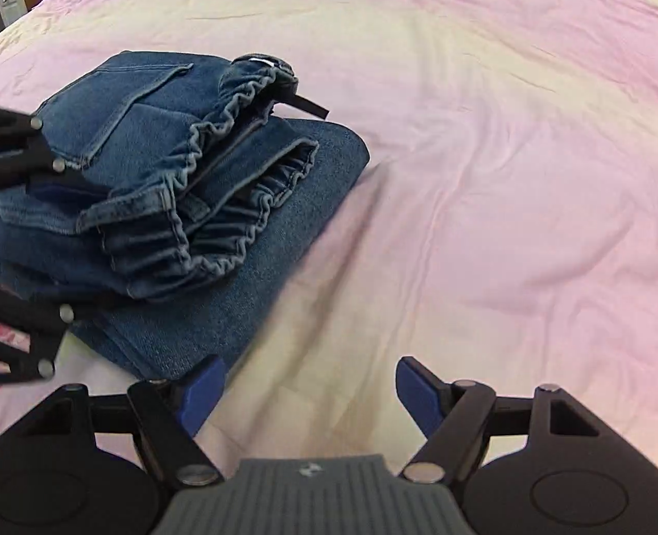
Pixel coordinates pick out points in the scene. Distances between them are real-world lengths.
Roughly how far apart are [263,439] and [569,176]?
0.292 meters

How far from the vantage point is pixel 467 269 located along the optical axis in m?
0.216

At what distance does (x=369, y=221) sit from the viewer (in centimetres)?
23.9

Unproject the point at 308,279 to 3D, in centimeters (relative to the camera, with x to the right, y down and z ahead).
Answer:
(-1.2, 0.7, 22.3)

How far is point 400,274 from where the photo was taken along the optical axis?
8.58 inches

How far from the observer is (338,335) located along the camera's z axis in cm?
20.2

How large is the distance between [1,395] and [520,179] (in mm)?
392

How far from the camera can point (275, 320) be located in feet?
0.689

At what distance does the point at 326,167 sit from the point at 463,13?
416 millimetres

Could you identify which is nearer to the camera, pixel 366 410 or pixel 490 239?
pixel 366 410

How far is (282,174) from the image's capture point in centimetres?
19.8

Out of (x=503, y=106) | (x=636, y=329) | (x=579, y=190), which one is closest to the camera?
(x=636, y=329)

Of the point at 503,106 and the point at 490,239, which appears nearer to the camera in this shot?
the point at 490,239

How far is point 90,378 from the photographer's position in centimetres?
17.9

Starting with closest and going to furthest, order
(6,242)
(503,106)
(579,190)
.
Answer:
(6,242)
(579,190)
(503,106)

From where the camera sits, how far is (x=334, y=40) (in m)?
0.388

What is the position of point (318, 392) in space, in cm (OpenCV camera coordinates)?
(-0.5, 6.2, 18.3)

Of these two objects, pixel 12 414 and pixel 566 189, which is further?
pixel 566 189

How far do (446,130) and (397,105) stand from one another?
0.166 feet

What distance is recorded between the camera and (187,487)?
0.167 feet

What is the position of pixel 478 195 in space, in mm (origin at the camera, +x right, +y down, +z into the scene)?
(104, -50, 250)

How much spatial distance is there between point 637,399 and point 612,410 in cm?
2.2
